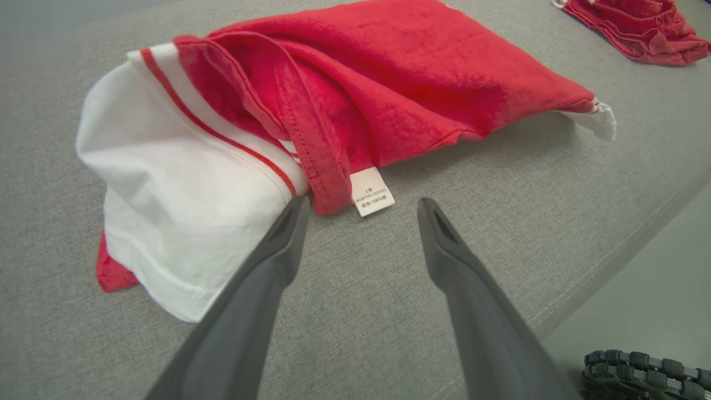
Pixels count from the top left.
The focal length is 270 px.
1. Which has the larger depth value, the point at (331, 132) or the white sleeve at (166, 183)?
The point at (331, 132).
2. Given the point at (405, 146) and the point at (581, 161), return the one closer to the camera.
The point at (405, 146).
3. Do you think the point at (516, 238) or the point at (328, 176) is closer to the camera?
The point at (328, 176).
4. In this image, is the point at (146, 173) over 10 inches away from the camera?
Nope.
